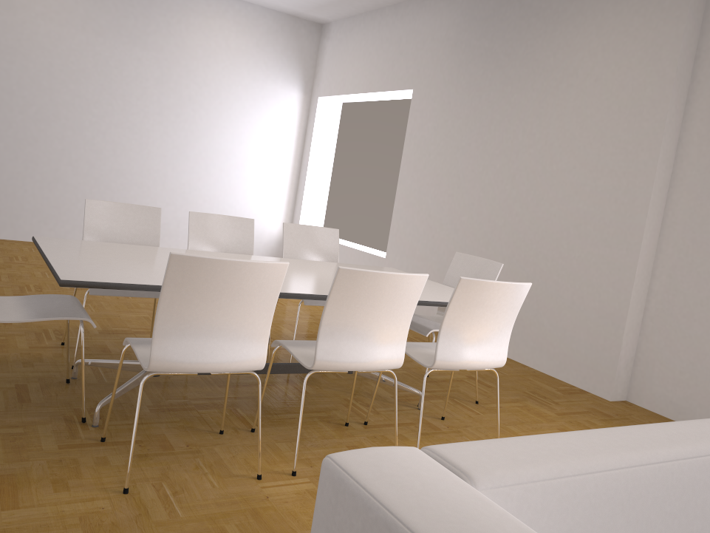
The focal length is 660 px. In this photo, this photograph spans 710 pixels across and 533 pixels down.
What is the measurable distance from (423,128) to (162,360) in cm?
518

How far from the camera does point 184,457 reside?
2.84 m

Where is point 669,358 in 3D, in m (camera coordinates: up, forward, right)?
(-0.66, 4.70, 2.25)

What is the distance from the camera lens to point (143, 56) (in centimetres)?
820

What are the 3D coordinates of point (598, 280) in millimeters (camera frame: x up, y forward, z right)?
(-107, 5046, 1872)

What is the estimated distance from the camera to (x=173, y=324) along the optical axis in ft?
8.10

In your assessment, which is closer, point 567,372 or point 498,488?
point 498,488

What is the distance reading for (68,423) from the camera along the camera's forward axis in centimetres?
300

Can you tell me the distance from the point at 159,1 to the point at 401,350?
6.88 meters

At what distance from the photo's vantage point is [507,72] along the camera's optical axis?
19.8ft

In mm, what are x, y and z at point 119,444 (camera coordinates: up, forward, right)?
(-772, 2872, -1024)

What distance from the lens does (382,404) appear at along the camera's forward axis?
157 inches

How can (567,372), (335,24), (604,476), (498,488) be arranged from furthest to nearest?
(335,24)
(567,372)
(604,476)
(498,488)

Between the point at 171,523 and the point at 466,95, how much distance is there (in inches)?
206

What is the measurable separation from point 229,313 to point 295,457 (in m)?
0.74

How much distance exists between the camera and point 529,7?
586 centimetres

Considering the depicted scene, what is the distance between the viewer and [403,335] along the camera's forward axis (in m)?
3.05

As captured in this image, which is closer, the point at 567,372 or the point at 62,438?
the point at 62,438

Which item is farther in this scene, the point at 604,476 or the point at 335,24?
the point at 335,24

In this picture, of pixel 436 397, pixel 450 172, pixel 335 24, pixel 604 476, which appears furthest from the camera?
pixel 335 24

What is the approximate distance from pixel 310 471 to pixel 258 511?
17.6 inches

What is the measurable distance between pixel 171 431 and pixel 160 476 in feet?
1.52

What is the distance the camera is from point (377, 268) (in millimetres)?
4634
